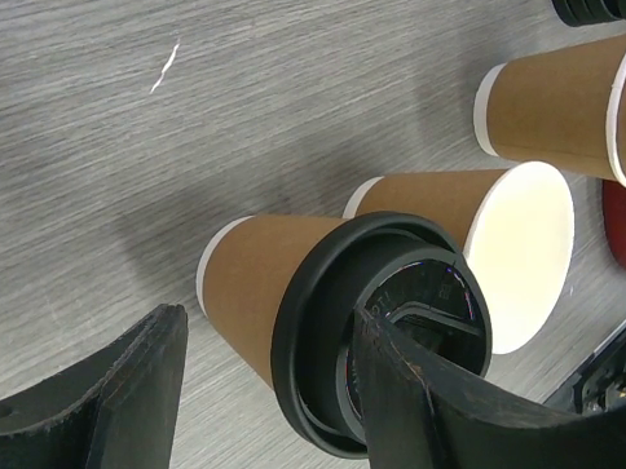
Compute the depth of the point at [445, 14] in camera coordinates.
Approx. 30.9 centimetres
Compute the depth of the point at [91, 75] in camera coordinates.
Approx. 19.2 centimetres
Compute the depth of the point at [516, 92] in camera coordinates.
Approx. 31.6 centimetres
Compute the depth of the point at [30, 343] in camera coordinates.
Approx. 19.4 centimetres
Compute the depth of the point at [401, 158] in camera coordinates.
Approx. 30.7 centimetres
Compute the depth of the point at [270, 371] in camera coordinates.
Approx. 16.3 centimetres
